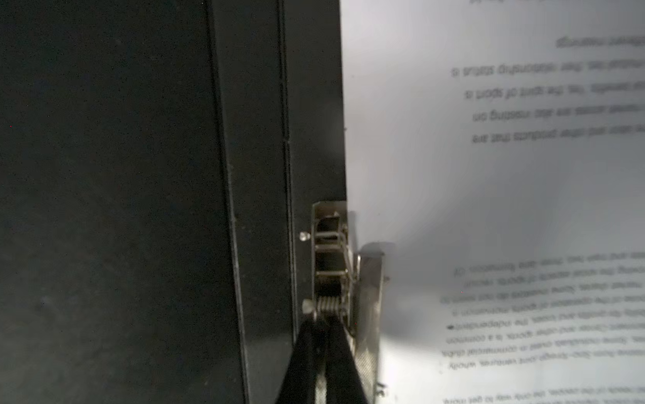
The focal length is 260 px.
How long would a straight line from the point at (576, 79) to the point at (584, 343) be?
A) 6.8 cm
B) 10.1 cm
B) 10.1 cm

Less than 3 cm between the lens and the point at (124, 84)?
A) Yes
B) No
B) No

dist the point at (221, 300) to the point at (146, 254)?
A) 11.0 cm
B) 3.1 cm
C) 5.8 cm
B) 3.1 cm

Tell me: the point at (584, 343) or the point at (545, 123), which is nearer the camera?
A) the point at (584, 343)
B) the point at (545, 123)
B) the point at (545, 123)

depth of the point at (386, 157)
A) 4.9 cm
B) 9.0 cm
B) 9.0 cm

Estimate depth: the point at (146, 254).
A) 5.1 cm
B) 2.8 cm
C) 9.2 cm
C) 9.2 cm

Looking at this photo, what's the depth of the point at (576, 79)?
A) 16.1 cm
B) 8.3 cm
B) 8.3 cm

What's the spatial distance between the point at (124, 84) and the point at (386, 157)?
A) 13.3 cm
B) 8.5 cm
B) 8.5 cm

